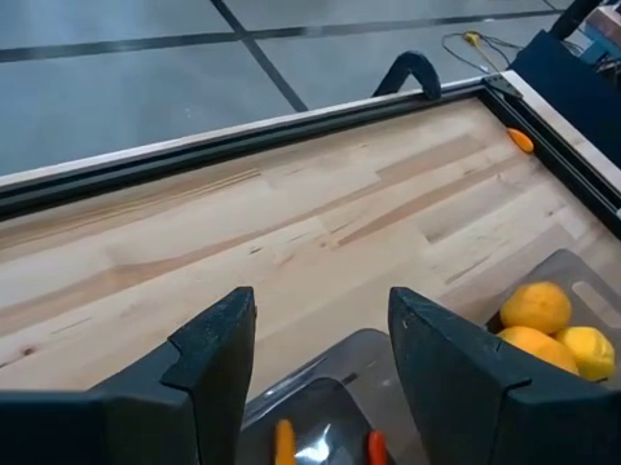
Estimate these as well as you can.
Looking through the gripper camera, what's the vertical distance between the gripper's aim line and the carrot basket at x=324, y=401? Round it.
19 cm down.
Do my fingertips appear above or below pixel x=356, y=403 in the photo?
Above.
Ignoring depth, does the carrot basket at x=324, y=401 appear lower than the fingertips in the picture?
Yes.
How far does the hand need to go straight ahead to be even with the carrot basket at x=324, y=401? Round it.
18 cm.
